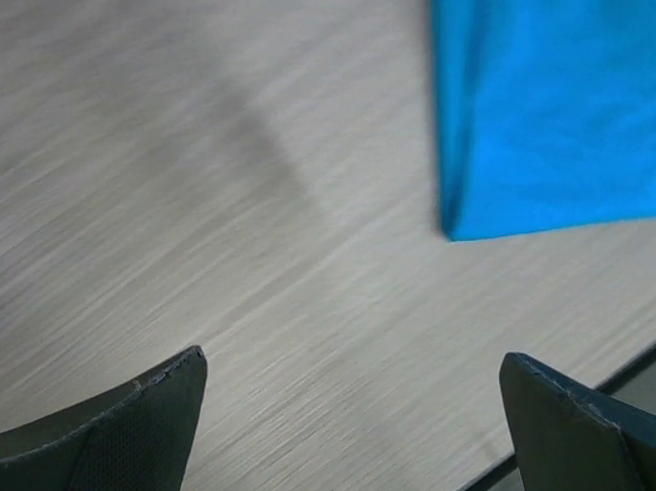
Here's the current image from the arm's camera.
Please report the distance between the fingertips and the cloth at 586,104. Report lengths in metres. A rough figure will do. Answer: 0.22 metres away.
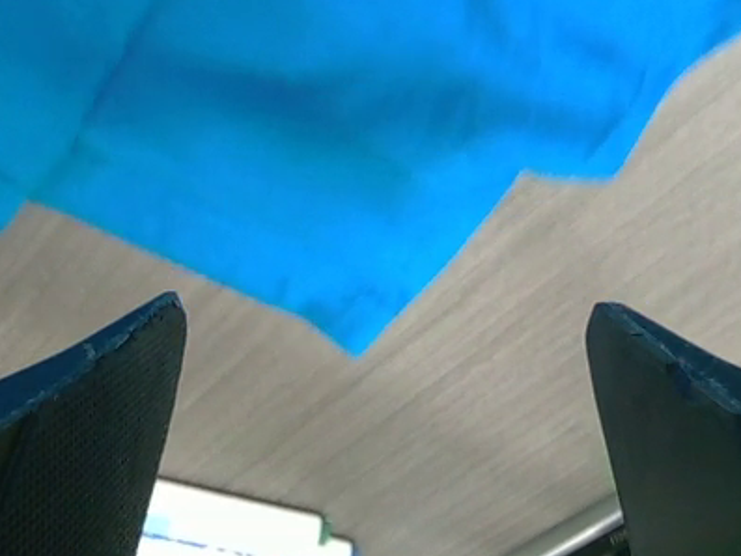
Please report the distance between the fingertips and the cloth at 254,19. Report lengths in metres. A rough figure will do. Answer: 0.07 metres away.
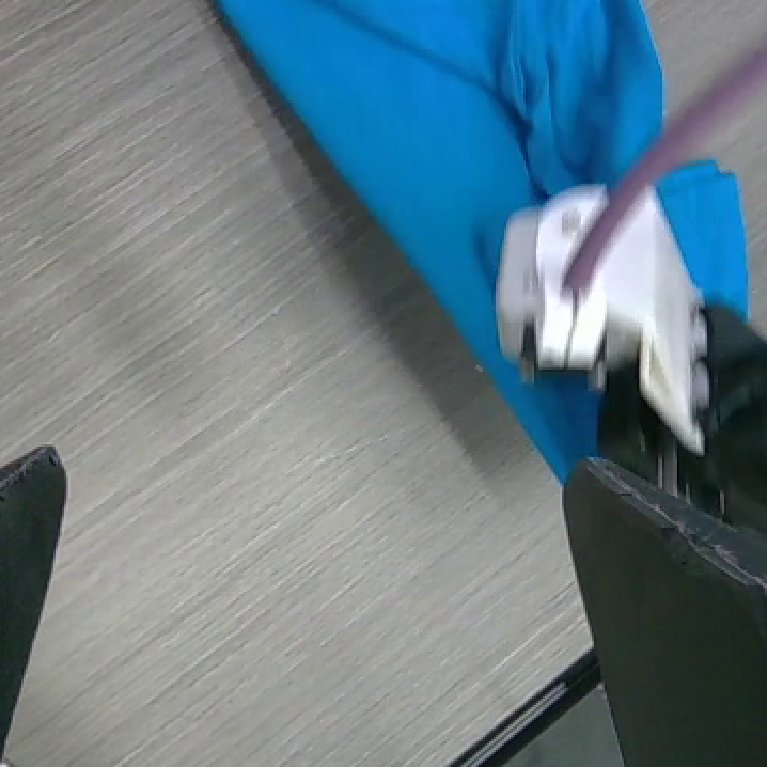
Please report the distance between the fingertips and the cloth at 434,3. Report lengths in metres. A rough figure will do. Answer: 0.32 metres away.
